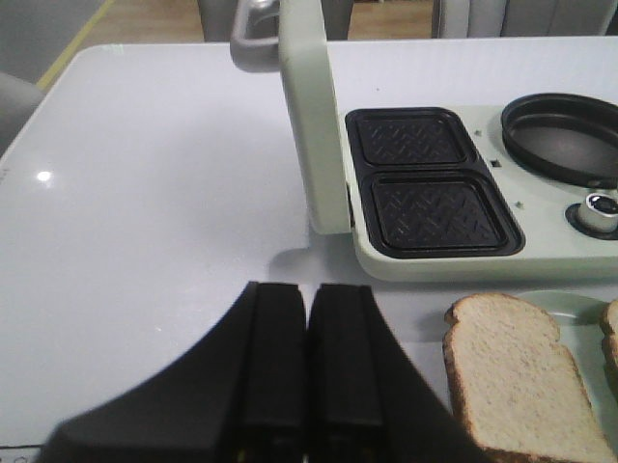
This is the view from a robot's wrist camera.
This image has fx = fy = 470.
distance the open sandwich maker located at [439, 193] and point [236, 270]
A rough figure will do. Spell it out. Two hundred seventeen millimetres
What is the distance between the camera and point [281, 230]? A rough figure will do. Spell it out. Five hundred ten millimetres
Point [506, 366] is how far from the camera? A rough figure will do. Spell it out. Three hundred seventy millimetres
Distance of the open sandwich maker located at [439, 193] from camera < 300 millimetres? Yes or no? No
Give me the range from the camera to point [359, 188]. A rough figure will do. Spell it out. Four hundred seventy-two millimetres
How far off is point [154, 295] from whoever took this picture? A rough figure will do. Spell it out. Four hundred forty-five millimetres
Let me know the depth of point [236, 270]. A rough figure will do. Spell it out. Four hundred sixty-eight millimetres
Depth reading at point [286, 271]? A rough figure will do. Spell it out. Four hundred sixty-seven millimetres
